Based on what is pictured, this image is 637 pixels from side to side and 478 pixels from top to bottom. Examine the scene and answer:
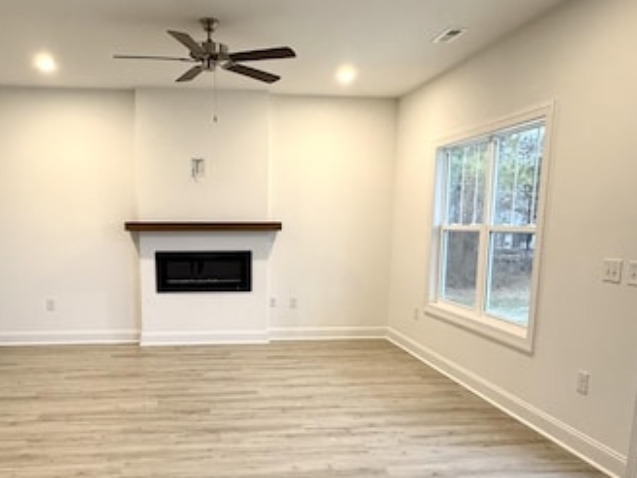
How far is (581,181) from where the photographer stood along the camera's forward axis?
3355mm

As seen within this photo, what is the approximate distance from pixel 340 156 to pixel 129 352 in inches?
126

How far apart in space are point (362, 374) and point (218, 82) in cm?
324

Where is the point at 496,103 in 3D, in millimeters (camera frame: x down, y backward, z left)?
(-971, -4237, -1289)

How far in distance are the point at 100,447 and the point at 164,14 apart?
2.85m

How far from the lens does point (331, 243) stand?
5981 mm

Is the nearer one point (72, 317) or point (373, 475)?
point (373, 475)

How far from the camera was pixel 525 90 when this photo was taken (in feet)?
12.8

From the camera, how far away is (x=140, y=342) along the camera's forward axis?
5.36m

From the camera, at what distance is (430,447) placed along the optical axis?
3.10 metres

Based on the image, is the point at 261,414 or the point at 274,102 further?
the point at 274,102

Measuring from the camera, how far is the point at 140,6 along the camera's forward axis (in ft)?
11.0

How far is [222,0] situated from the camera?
334 centimetres

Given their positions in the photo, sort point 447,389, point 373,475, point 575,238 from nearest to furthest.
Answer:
point 373,475, point 575,238, point 447,389

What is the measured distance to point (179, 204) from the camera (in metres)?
5.46

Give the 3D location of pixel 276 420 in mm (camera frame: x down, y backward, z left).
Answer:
(1280, -3378, 308)

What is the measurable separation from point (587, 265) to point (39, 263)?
507 centimetres

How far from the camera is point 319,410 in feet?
11.9

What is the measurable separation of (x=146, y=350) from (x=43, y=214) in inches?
73.7

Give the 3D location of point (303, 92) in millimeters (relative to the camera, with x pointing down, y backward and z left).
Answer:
(-1516, -5716, 219)

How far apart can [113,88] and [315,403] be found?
392 cm

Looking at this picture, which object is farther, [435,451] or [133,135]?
[133,135]

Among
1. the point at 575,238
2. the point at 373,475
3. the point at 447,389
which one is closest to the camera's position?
the point at 373,475
